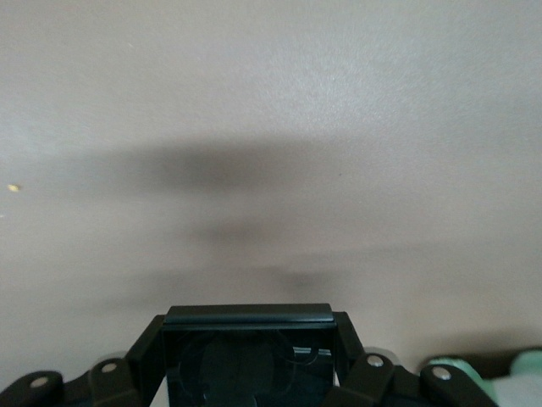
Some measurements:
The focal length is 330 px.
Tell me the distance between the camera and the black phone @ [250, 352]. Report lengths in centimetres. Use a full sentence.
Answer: The photo places the black phone @ [250, 352] at a depth of 13.5 centimetres.
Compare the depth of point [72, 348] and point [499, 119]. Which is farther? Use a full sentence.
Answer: Of the two, point [72, 348] and point [499, 119], the farther is point [72, 348].
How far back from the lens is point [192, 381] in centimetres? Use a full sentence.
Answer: The camera sees point [192, 381] at a depth of 13.6 centimetres.
